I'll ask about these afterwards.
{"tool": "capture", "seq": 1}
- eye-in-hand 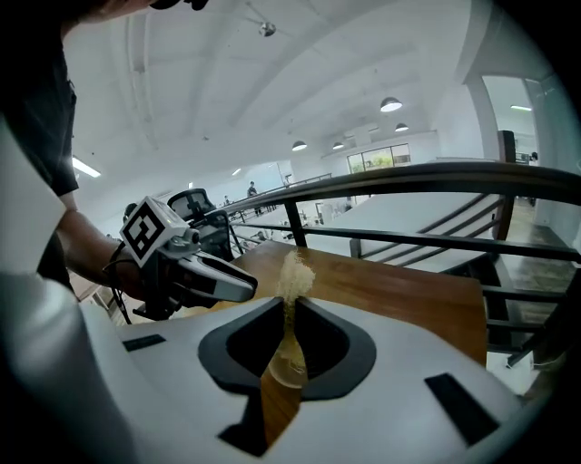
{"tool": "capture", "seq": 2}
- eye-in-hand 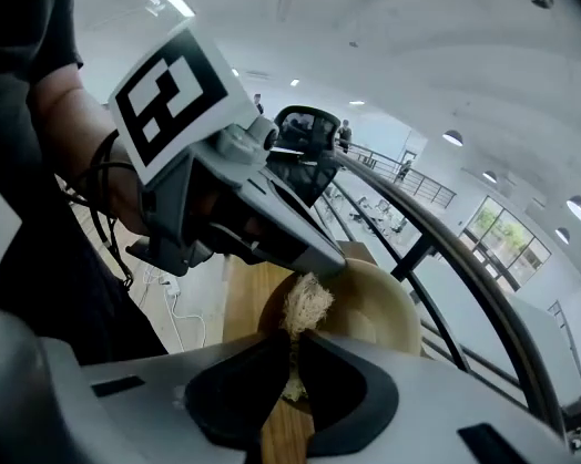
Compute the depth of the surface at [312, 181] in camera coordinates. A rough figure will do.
It's roughly 0.85m from the lens.
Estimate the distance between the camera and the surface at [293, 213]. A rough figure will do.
Looks like 0.11m.
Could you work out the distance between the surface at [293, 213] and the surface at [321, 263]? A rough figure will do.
Around 0.04m, point to point.
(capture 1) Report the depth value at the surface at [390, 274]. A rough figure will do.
I'd say 0.34m.
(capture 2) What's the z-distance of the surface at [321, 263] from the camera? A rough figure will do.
0.12m or so.
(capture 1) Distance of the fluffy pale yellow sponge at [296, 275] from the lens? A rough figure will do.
Around 0.11m.
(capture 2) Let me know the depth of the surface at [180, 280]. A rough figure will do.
1.21m or so.
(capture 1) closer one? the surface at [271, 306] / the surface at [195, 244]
I'd say the surface at [271, 306].
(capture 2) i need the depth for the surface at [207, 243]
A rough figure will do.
Close to 0.12m.
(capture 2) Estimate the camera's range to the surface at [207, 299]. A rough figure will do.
1.15m.
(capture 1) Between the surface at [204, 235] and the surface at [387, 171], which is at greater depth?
I'd go with the surface at [204, 235].
